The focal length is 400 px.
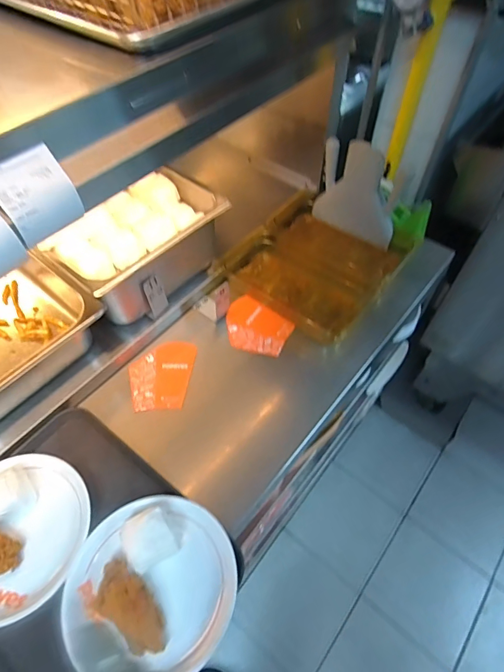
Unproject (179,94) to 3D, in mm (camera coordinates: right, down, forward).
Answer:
(-99, -328, 545)

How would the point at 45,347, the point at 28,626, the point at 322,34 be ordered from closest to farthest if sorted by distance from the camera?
the point at 28,626 < the point at 45,347 < the point at 322,34

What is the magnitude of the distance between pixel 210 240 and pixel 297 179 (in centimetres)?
35.2

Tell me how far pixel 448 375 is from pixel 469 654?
31.70 inches

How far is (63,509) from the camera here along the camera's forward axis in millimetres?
604

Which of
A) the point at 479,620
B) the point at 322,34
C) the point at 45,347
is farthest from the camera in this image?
the point at 479,620

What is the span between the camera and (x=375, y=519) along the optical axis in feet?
4.387

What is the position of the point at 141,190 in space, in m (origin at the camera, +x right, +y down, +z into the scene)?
(-0.227, -0.299, 0.825)

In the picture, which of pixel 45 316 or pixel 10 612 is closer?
pixel 10 612

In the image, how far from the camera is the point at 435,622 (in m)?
1.185

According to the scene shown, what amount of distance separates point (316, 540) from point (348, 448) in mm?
328

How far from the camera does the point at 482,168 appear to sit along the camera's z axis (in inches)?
34.29

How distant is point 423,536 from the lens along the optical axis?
1310mm

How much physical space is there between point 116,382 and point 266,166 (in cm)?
68.1

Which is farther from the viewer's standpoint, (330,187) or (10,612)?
(330,187)

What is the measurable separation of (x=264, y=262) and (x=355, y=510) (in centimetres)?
93.7

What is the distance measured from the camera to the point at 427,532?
1.316 metres

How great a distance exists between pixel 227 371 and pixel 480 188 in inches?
27.92

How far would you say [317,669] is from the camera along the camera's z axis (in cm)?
111.3

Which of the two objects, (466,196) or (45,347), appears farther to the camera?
(466,196)

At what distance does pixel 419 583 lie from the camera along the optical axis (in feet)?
4.065

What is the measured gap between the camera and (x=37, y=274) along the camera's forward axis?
0.836 meters

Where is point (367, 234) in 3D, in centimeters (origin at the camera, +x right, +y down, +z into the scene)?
(25.9, -22.9, 90.2)
